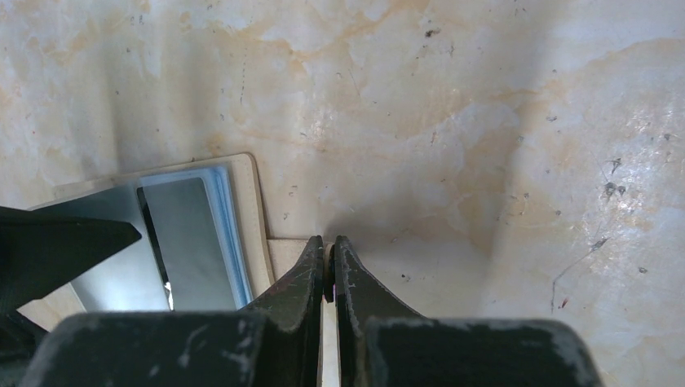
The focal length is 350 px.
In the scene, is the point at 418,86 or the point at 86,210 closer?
the point at 418,86

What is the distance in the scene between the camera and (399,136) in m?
0.129

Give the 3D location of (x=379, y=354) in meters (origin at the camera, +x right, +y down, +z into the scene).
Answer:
(0.003, 0.015, 0.032)

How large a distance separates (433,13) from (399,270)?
0.309 ft

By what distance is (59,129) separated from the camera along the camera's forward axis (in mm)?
231

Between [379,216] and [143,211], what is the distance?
13.6 cm

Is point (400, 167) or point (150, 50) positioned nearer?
point (400, 167)

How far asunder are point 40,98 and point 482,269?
28.8 cm

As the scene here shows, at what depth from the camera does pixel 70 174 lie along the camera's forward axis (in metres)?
0.238

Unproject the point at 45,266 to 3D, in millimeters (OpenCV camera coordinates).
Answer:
(-153, 37, 179)

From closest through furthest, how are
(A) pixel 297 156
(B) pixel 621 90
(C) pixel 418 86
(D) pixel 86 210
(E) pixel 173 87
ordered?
1. (B) pixel 621 90
2. (C) pixel 418 86
3. (A) pixel 297 156
4. (E) pixel 173 87
5. (D) pixel 86 210

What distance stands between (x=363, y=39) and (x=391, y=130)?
0.112ft

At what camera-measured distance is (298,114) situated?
0.147 meters

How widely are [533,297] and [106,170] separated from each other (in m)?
0.240

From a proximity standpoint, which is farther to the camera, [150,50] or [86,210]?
[86,210]

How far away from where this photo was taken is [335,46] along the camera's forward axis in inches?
5.21

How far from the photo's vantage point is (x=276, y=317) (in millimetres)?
71

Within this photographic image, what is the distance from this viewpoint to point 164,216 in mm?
187

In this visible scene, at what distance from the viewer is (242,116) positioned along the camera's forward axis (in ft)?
0.524

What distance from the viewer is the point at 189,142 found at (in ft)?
0.587

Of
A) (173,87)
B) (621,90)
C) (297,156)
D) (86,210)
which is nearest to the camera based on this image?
(621,90)

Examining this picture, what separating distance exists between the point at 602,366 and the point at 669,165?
69mm

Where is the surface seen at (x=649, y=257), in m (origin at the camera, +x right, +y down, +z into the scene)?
(0.091, 0.019, 0.104)
